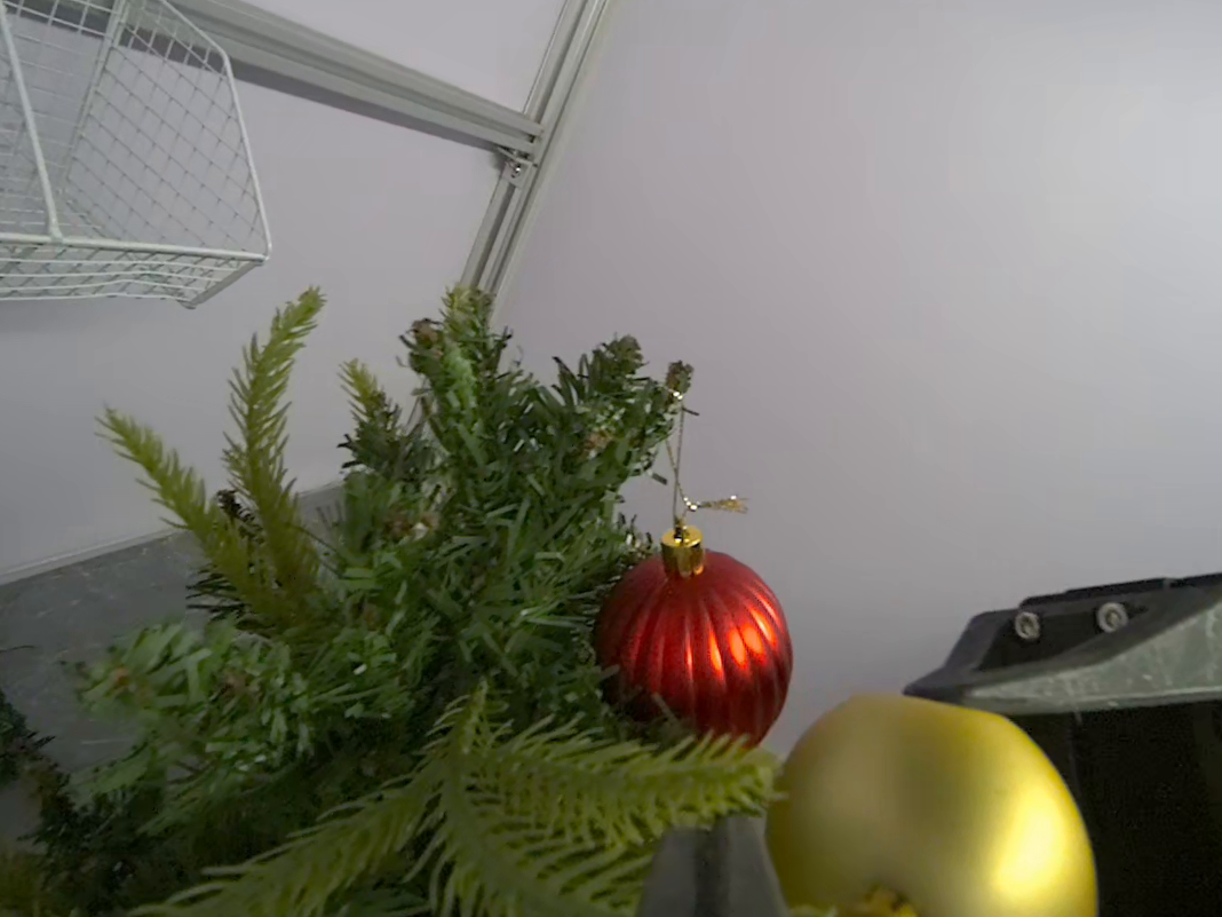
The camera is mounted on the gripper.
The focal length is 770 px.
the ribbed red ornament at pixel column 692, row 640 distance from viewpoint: 19.6 cm
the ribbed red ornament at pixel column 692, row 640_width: 5.5 cm
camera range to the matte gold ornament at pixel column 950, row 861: 10.6 cm
